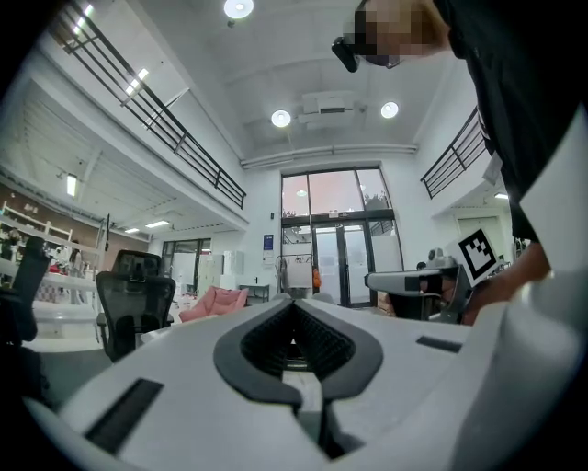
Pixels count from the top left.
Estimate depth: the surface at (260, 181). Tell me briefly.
About 4.70 m.

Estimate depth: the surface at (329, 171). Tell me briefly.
About 4.66 m.

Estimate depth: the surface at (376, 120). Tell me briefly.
About 3.44 m.

